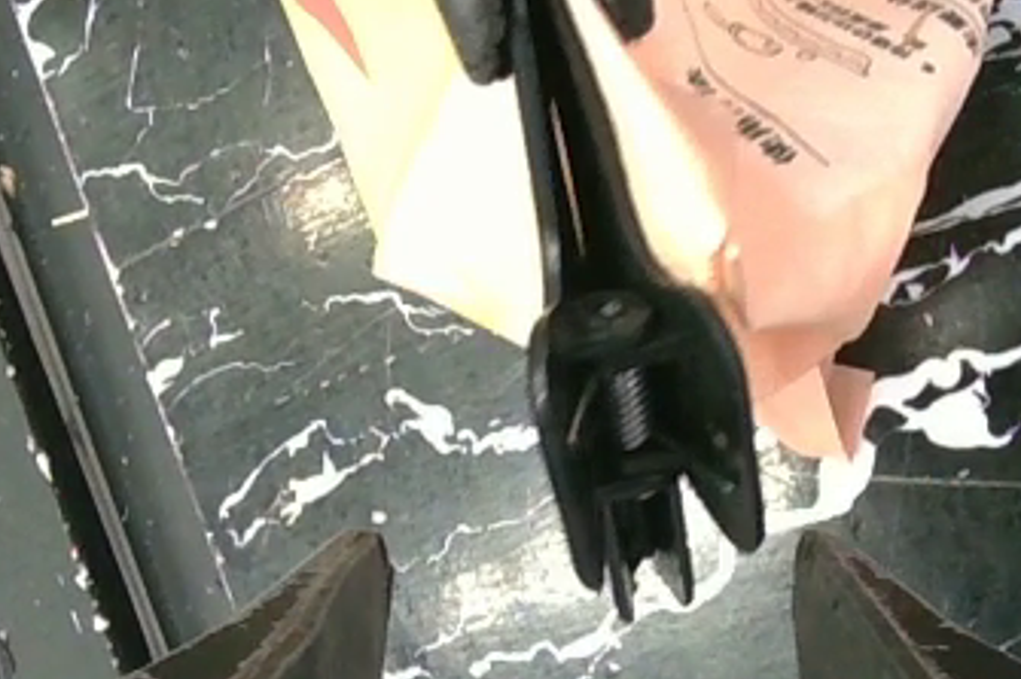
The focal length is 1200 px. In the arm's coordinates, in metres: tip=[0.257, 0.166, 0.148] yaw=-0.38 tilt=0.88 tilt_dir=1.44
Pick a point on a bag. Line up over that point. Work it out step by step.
Bag: at (796, 7)
Spot straight below the gripper: (595, 570)
Offset right in the image ≈ 0.020 m
Offset up in the image ≈ 0.078 m
Image right, in the arm's axes = (cos(yaw), sin(yaw)) = (cos(-0.38), sin(-0.38)) = (0.929, -0.371)
Image up, in the arm's axes = (-sin(yaw), cos(yaw)) = (0.371, 0.929)
Move = offset right × image right + offset up × image up = 0.020 × (0.929, -0.371) + 0.078 × (0.371, 0.929) = (0.048, 0.065) m
Target = tip + move = (0.257, 0.166) + (0.048, 0.065) = (0.305, 0.231) m
Length of the move = √(0.048² + 0.065²) = 0.081 m
Lined up to begin with (within 0.02 m)? 0.081 ≥ 0.02, so no
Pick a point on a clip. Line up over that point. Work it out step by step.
Clip: at (629, 418)
Spot straight below the gripper: (595, 570)
Offset right in the image ≈ 0.007 m
Offset up in the image ≈ 0.019 m
Image right, in the arm's axes = (cos(yaw), sin(yaw)) = (cos(-0.38), sin(-0.38)) = (0.929, -0.371)
Image up, in the arm's axes = (-sin(yaw), cos(yaw)) = (0.371, 0.929)
Move = offset right × image right + offset up × image up = 0.007 × (0.929, -0.371) + 0.019 × (0.371, 0.929) = (0.014, 0.015) m
Target = tip + move = (0.257, 0.166) + (0.014, 0.015) = (0.271, 0.181) m
Length of the move = √(0.014² + 0.015²) = 0.021 m
Lined up to begin with (within 0.02 m)? 0.021 ≥ 0.02, so no
